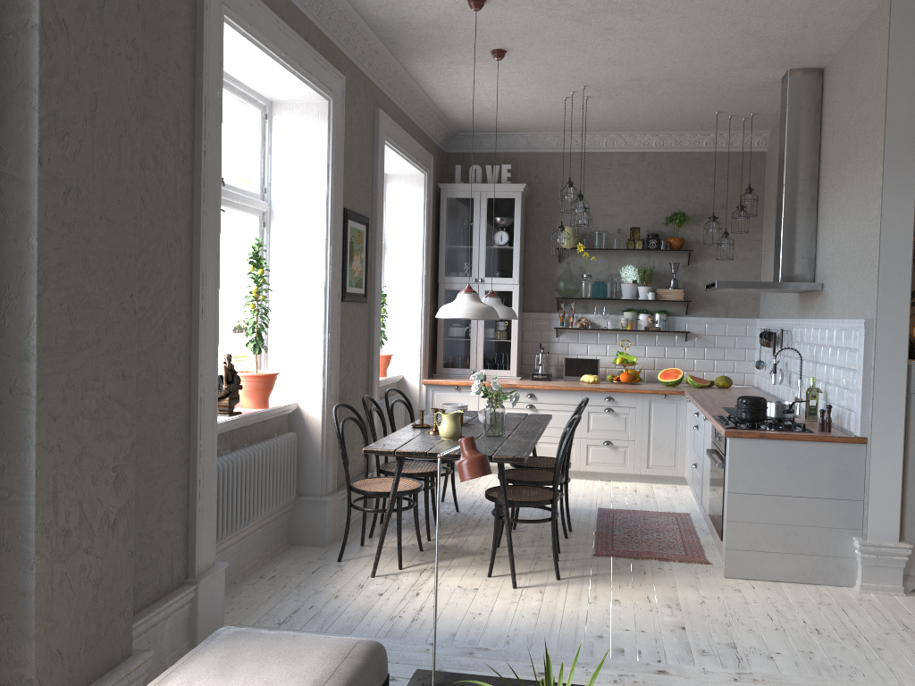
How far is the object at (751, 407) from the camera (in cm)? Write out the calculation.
Edge pixels: (736, 408), (766, 408)
True size: about 18.3 cm
Size in the image = 766 - 736 = 30 px
Focal length: about 790 px
Depth = focal length * true size / size in the image = 790 * 18.3 / 30 = 481.9 cm
